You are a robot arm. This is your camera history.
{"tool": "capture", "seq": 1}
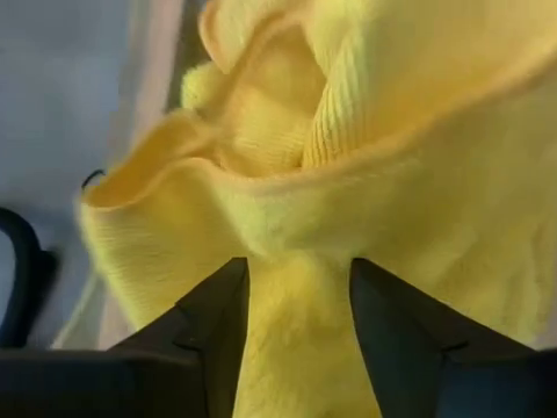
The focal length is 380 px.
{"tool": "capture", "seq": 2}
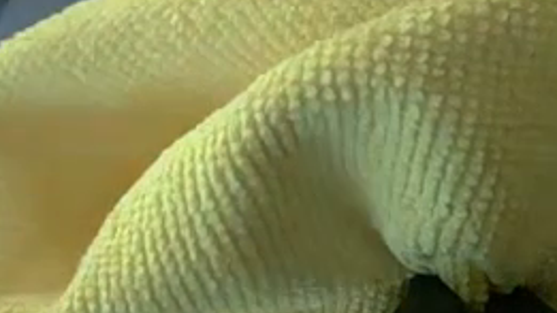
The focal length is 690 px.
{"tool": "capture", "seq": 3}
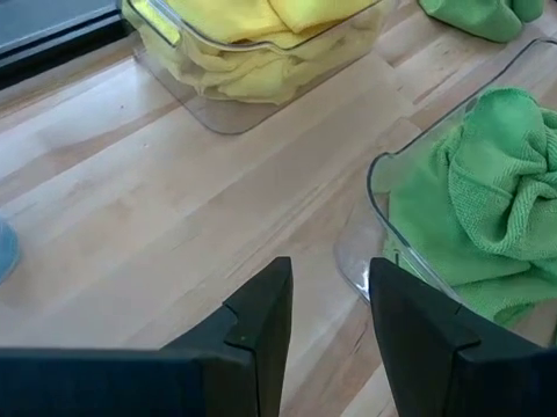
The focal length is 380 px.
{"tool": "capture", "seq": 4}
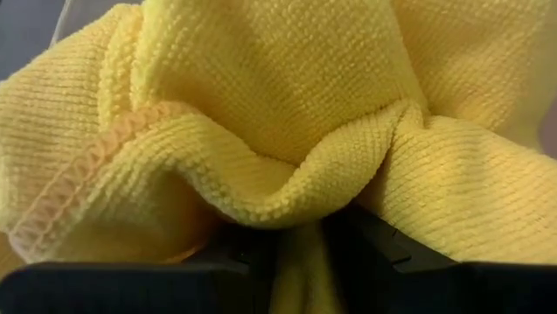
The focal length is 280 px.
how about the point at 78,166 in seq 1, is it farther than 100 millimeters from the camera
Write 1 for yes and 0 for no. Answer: 1
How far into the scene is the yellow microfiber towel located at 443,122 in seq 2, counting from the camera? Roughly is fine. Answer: The yellow microfiber towel located at 443,122 in seq 2 lies at roughly 81 millimeters from the camera.
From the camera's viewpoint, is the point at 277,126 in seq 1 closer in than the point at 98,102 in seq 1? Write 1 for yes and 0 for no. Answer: 1
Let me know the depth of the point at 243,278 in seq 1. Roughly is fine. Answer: In camera coordinates, the point at 243,278 in seq 1 has a depth of 90 millimeters.
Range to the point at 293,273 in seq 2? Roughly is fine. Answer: The scene depth at the point at 293,273 in seq 2 is 94 millimeters.
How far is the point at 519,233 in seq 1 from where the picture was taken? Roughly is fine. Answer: The point at 519,233 in seq 1 is at a depth of 140 millimeters.
